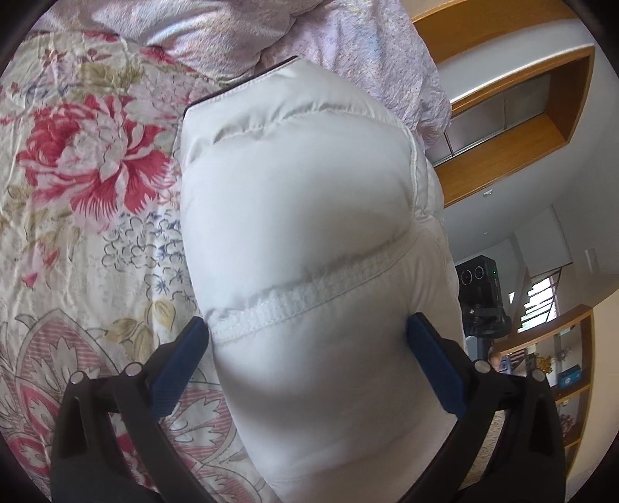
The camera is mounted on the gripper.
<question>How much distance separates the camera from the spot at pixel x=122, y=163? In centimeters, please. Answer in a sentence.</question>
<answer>The camera sees the spot at pixel x=122, y=163 at a depth of 11.4 cm.</answer>
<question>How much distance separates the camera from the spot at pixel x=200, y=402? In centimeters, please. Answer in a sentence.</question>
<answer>The camera sees the spot at pixel x=200, y=402 at a depth of 10.2 cm.</answer>
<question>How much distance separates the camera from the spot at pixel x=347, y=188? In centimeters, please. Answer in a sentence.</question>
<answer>The camera sees the spot at pixel x=347, y=188 at a depth of 10.8 cm.</answer>
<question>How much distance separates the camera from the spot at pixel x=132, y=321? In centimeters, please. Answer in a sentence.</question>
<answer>The camera sees the spot at pixel x=132, y=321 at a depth of 9.5 cm.</answer>
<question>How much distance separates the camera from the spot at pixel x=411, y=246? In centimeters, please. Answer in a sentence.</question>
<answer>The camera sees the spot at pixel x=411, y=246 at a depth of 11.2 cm.</answer>
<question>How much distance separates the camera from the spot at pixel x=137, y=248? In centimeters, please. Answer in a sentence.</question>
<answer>The camera sees the spot at pixel x=137, y=248 at a depth of 11.0 cm.</answer>
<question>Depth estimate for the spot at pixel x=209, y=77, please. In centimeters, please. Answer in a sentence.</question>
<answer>The spot at pixel x=209, y=77 is at a depth of 21.3 cm.</answer>
